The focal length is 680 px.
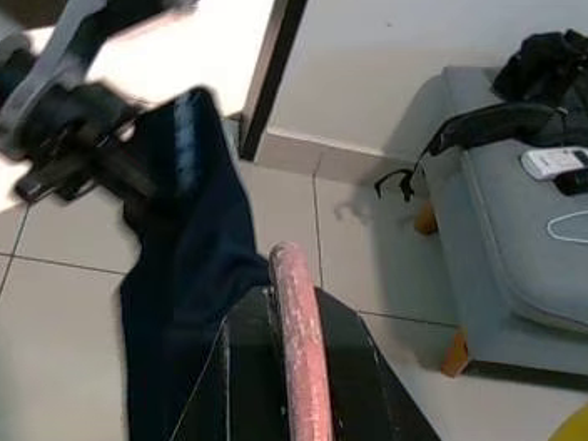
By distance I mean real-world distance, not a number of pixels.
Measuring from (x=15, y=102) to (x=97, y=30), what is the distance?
0.185 feet

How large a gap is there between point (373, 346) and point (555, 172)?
3.265 ft

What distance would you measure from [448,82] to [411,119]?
0.135 m

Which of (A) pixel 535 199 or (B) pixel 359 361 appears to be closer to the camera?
(B) pixel 359 361

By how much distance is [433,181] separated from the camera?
1.164 metres

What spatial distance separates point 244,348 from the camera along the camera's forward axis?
0.078m

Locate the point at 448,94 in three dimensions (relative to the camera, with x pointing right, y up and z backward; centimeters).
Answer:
(25.8, 21.4, -117.3)

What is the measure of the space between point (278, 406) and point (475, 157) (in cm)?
101.8

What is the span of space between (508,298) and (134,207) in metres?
0.708

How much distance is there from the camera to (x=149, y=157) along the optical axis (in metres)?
0.319

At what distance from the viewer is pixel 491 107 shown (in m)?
1.059

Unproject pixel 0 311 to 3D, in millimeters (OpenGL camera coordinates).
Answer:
(-453, -140, -1000)

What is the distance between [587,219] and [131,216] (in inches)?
32.00

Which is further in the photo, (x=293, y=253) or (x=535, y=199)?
(x=535, y=199)

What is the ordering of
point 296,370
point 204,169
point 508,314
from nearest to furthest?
point 296,370 → point 204,169 → point 508,314

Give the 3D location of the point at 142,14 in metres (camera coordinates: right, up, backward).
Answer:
(-0.078, 0.106, -0.339)

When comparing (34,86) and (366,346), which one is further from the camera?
(34,86)

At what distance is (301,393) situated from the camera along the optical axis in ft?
0.232

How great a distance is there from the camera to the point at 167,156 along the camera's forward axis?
12.38 inches

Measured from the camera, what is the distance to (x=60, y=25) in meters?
0.332

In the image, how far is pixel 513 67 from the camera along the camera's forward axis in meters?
1.112

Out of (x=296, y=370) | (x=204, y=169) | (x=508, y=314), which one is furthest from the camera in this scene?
(x=508, y=314)

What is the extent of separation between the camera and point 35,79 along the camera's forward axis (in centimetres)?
32.0
